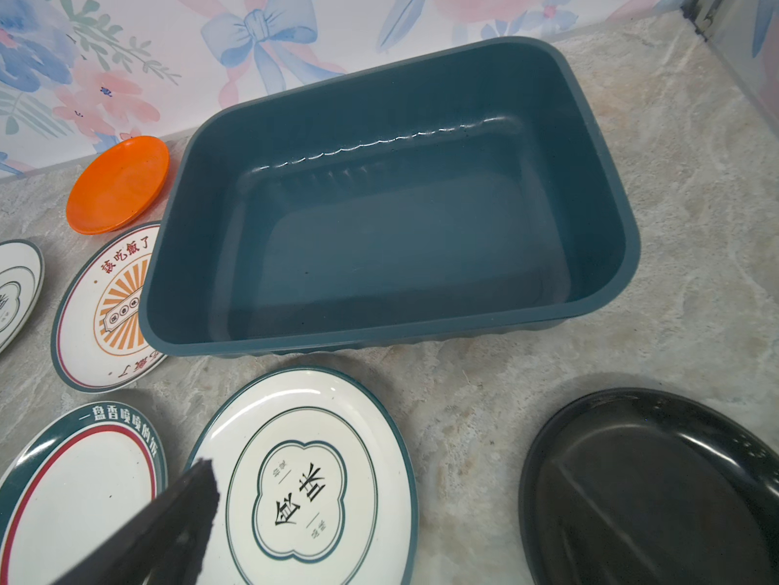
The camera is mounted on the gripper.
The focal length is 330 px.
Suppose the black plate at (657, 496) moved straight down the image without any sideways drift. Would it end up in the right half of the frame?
Yes
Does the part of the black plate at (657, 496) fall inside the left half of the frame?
No
